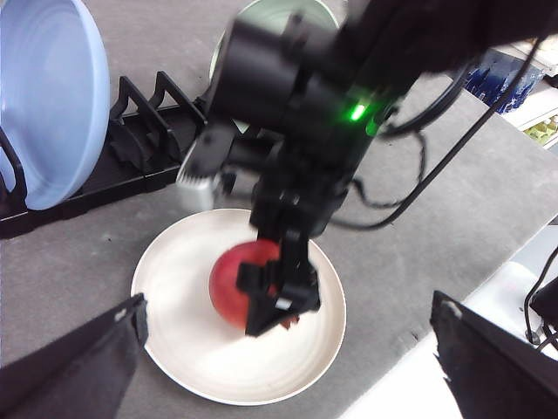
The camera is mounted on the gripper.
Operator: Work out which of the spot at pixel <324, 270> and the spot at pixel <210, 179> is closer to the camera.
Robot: spot at pixel <210, 179>
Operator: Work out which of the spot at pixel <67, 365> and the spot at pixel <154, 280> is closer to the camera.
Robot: spot at pixel <67, 365>
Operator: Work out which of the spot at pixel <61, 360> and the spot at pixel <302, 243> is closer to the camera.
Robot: spot at pixel <61, 360>
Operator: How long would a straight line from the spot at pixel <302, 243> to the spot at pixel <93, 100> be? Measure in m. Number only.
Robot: 0.188
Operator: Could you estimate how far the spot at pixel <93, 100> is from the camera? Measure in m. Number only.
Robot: 0.297
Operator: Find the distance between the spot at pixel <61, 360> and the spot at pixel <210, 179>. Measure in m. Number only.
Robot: 0.194
